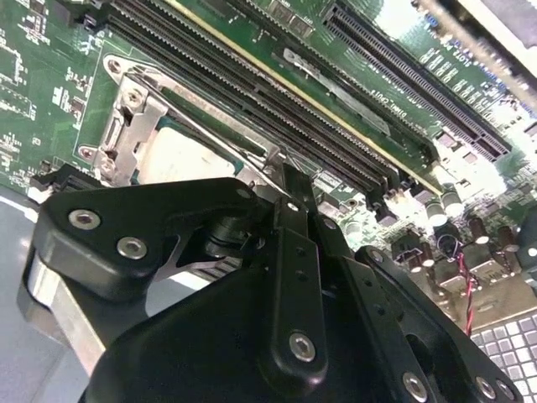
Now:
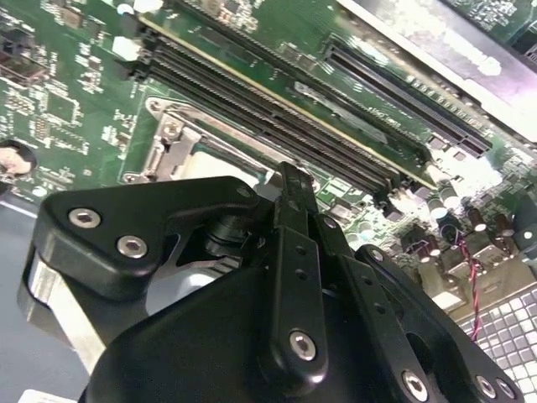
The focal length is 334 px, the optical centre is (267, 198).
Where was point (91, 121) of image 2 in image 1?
[38, 79]
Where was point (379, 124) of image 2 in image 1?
[382, 112]
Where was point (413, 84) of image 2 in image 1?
[428, 66]
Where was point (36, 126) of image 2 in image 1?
out of view
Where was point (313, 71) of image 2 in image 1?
[308, 39]
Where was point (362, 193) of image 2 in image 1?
[353, 191]
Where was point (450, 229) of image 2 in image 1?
[449, 240]
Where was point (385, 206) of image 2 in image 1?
[379, 209]
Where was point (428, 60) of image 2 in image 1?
[480, 14]
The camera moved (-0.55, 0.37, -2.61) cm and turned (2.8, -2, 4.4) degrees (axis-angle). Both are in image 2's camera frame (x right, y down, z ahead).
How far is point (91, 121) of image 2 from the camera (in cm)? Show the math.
Same point in image 1: (38, 79)
Lens distortion: small
With the camera's turn undone = (38, 79) rotated by (-2.8, 2, -4.4) degrees = (50, 116)
Shift in x = 50 - 91 = -41 px
Pixels from centre = 50 - 267 = -217 px
Depth = (focal length × move right - pixels from centre × move ahead) / shift = (334 × (-0.55) - (-217) × (-2.61)) / (-41) = (-183.7 - 566.37) / (-41) = -750.07 / (-41) = 18.3 cm
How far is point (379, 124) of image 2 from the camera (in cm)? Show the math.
Same point in image 1: (382, 112)
Lens distortion: small
With the camera's turn undone = (382, 112) rotated by (-2.8, 2, -4.4) degrees = (387, 119)
Shift in x = 387 - 379 = 8 px, too small to triangulate
Depth by eye ≈ 15.7 cm
